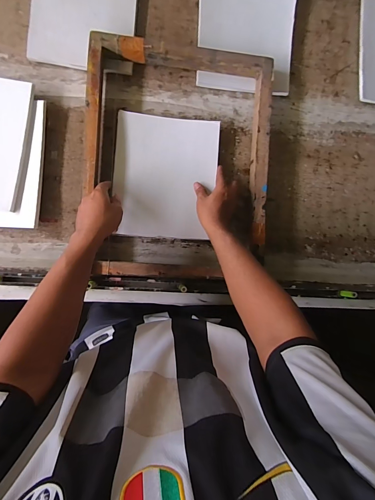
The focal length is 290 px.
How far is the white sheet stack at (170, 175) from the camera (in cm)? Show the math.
Opposite edges: (166, 117), (166, 238)
Actual span ≈ 27.1 cm
Span in pixels = 238 − 117 = 121 px
Distance from the camera = focal length × actual span / span in pixels = 290 × 27.1 / 121 = 65.0 cm
